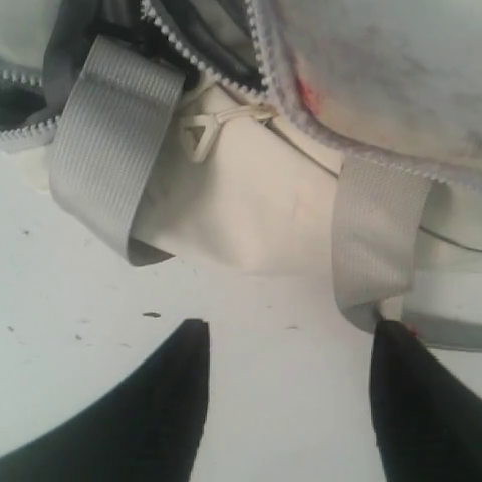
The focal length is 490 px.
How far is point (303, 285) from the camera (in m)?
0.29
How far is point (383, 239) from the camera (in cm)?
20.5
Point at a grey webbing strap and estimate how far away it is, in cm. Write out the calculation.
Location: (118, 112)
Edge pixels: (106, 243), (123, 48)
Span in the image = sqrt((123 - 106)^2 + (243 - 48)^2) = 196 px
Physical span: about 8.2 cm
Depth = focal length * physical span / span in the image = 490 * 8.2 / 196 = 20.5 cm
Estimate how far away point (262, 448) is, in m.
0.28
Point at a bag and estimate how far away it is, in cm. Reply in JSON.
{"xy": [314, 170], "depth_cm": 21.0}
